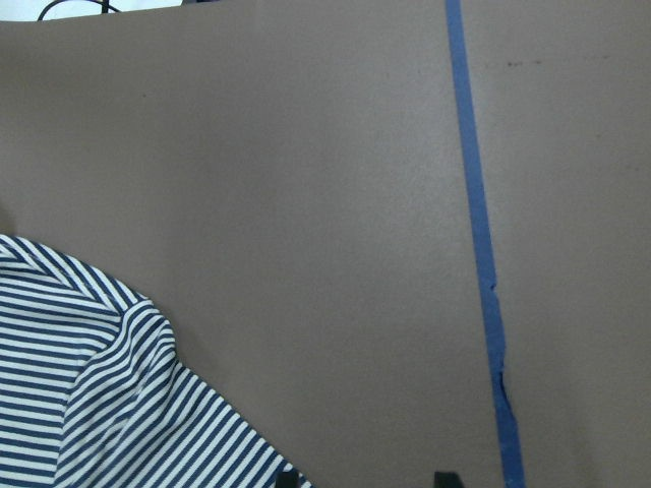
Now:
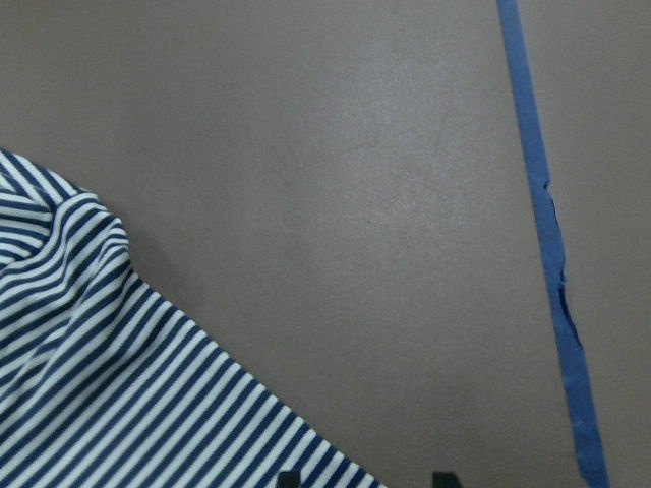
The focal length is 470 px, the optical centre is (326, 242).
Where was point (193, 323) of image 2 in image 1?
[222, 399]
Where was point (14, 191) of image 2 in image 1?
[94, 299]
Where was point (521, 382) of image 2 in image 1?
[465, 448]
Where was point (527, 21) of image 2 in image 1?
[485, 141]
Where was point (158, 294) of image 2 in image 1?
[196, 376]
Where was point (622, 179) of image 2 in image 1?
[557, 279]
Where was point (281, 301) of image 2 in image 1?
[285, 381]
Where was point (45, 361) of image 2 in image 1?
[120, 428]
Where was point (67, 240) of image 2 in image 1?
[132, 336]
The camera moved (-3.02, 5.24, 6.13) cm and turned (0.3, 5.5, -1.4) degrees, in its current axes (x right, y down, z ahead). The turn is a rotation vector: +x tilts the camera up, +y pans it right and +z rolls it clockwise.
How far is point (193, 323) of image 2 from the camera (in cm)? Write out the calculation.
Match in image 1: (222, 399)
Lens distortion: small
Without the rotation = (222, 399) rotated by (-0.3, -5.5, 1.4) degrees = (169, 403)
Disparity in y = 403 - 323 = 80 px
Pixels from centre = 403 - 242 = 161 px
Depth = (focal length * move down - pixels from centre * move ahead) / disparity = (470 * 5.24 - 161 * 6.13) / 80 = (2462.8 - 986.93) / 80 = 1475.87 / 80 = 18.4 cm
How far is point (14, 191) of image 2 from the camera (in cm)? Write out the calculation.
Match in image 1: (94, 299)
Lens distortion: small
Without the rotation = (94, 299) rotated by (-0.3, -5.5, 1.4) degrees = (33, 298)
Disparity in y = 298 - 191 = 107 px
Pixels from centre = 298 - 242 = 56 px
Depth = (focal length * move down - pixels from centre * move ahead) / disparity = (470 * 5.24 - 56 * 6.13) / 107 = (2462.8 - 343.28) / 107 = 2119.52 / 107 = 19.8 cm
